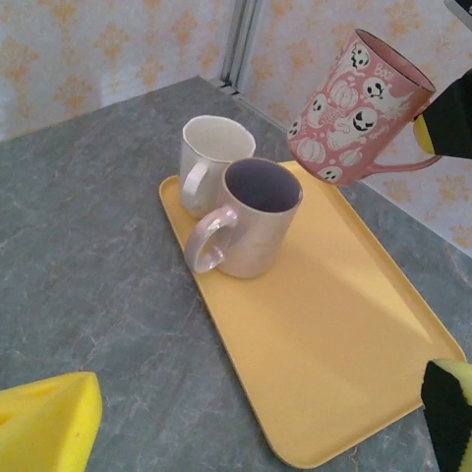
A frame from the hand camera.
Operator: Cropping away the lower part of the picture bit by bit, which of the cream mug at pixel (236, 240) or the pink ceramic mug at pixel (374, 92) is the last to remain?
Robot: The pink ceramic mug
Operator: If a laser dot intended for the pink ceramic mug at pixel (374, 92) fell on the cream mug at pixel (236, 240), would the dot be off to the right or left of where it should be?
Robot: Left
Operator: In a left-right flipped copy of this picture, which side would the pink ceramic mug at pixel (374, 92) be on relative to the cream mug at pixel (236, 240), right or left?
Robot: Left
